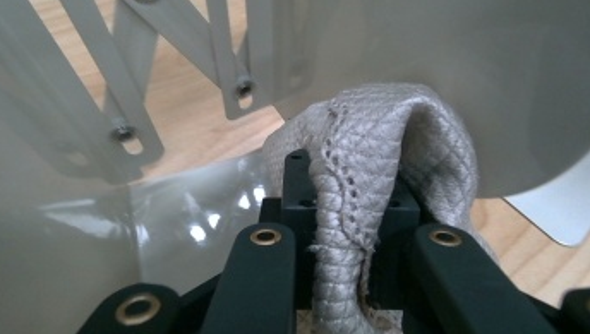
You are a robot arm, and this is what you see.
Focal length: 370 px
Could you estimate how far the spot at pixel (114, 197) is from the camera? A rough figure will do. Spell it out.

seventeen centimetres

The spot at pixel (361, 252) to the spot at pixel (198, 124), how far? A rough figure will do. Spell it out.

fourteen centimetres

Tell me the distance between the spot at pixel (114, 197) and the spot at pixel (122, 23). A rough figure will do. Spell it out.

nine centimetres

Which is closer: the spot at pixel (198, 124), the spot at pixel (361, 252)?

the spot at pixel (361, 252)

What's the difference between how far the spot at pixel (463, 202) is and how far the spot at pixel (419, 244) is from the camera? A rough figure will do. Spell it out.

two centimetres

